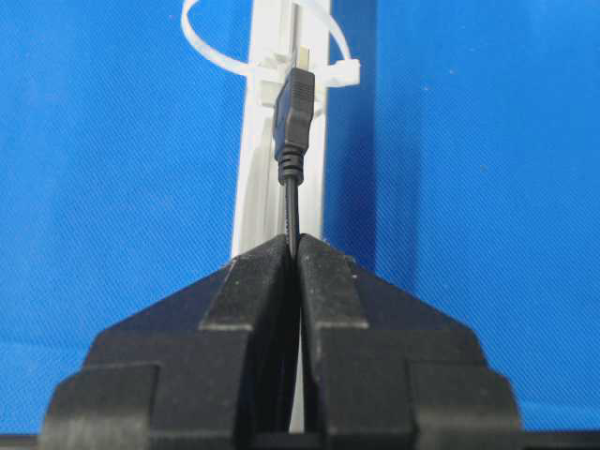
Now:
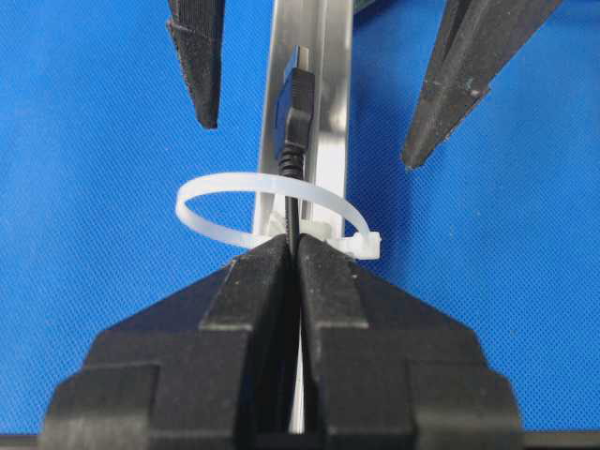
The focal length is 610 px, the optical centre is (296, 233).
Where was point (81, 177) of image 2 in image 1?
[93, 43]
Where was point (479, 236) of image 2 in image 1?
[450, 92]
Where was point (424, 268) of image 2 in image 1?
[400, 119]
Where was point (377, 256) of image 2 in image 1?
[355, 81]
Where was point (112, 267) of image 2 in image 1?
[123, 117]
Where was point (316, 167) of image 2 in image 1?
[303, 23]
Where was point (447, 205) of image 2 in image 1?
[422, 67]
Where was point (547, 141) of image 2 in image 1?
[513, 13]
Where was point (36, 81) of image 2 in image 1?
out of view
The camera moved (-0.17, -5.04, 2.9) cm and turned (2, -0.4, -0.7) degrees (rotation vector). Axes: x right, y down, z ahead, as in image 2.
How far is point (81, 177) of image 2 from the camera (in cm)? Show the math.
In image 1: (93, 43)
Lens distortion: small
Without the rotation = (93, 43) rotated by (-2, 0.4, 0.7) degrees = (102, 64)
Shift in y = 64 - 177 = -113 px
Pixels from centre = 64 - 233 = -169 px
Depth = (focal length * move down - pixels from centre * move ahead) / shift = (610 * (-5.04) - (-169) * 2.9) / (-113) = (-3074.4 - (-490.1)) / (-113) = -2584.3 / (-113) = 22.9 cm
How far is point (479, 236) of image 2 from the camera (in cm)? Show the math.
In image 1: (450, 92)
Lens distortion: small
Without the rotation = (450, 92) rotated by (-2, 0.4, 0.7) degrees = (455, 116)
Shift in y = 116 - 236 = -120 px
Pixels from centre = 116 - 233 = -117 px
Depth = (focal length * move down - pixels from centre * move ahead) / shift = (610 * (-5.04) - (-117) * 2.9) / (-120) = (-3074.4 - (-339.3)) / (-120) = -2735.1 / (-120) = 22.8 cm
